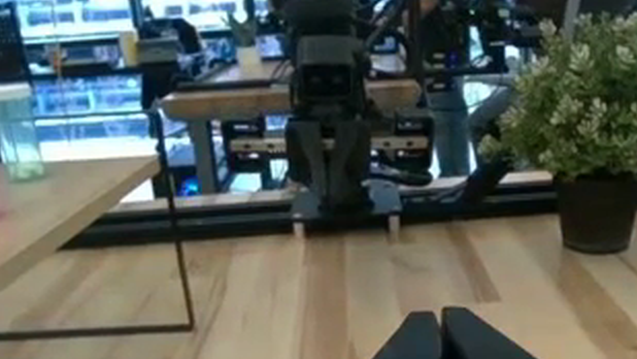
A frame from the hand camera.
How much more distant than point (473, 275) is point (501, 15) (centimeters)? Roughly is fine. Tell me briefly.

Around 138cm, I think.

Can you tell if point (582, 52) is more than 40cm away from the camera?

Yes

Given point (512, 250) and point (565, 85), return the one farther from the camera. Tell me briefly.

Point (512, 250), it's more distant.

